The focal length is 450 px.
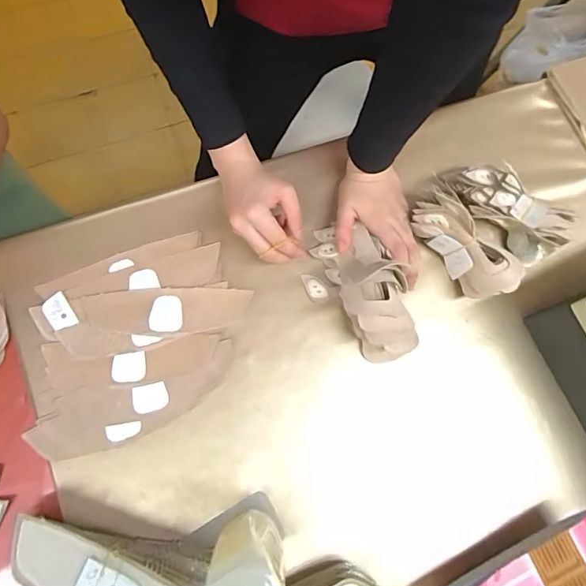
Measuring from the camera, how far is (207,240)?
52.2 centimetres

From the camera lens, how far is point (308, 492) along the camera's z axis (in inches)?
19.41

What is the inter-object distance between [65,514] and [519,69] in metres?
0.910

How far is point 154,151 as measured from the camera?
1.316 metres

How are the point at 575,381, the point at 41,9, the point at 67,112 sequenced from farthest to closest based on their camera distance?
the point at 41,9
the point at 67,112
the point at 575,381

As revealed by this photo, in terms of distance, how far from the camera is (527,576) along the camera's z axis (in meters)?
0.424

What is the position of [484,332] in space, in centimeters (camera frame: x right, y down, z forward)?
(21.6, 4.2, 51.7)

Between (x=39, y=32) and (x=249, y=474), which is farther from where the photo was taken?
(x=39, y=32)

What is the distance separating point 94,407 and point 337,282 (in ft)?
0.934

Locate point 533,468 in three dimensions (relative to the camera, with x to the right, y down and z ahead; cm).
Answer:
(25.2, 18.0, 49.8)

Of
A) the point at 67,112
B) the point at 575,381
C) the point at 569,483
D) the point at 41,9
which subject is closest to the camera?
the point at 569,483

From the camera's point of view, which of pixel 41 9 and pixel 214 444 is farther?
pixel 41 9

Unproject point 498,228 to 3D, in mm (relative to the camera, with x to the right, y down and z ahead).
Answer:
(246, -80, 537)

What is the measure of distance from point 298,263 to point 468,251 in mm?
186

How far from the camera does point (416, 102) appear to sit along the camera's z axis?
0.433 meters

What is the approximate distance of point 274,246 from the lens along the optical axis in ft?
1.566

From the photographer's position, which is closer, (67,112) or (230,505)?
(230,505)

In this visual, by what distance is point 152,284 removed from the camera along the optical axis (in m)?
0.496

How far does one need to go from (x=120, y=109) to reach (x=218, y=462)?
48.27 inches

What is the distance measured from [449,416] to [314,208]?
279mm

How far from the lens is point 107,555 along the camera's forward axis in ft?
1.350

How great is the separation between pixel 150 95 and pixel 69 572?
1.300 meters

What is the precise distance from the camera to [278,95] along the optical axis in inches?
28.43
